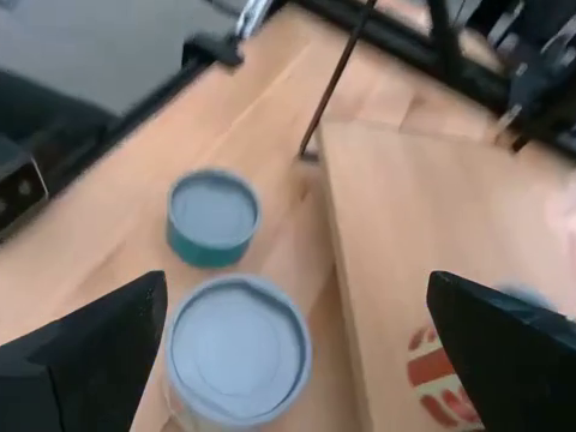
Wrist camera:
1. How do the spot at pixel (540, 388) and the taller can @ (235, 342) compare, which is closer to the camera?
The spot at pixel (540, 388).
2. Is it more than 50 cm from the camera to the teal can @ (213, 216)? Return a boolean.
False
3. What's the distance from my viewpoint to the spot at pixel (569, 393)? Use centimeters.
6.5 cm.
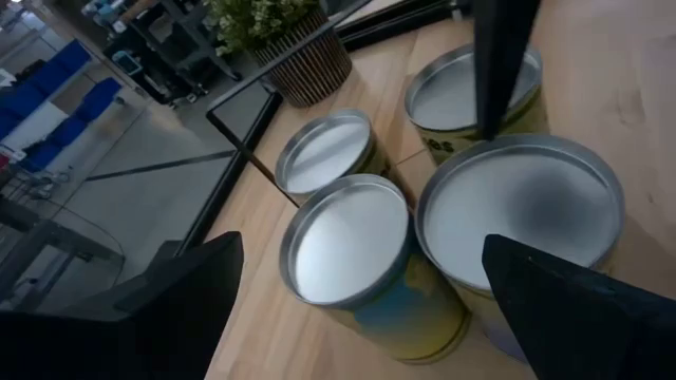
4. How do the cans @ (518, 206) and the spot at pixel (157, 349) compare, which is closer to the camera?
The spot at pixel (157, 349).
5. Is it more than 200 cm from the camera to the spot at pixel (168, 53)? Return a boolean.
True
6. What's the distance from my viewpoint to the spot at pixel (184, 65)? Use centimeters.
355.6 cm.
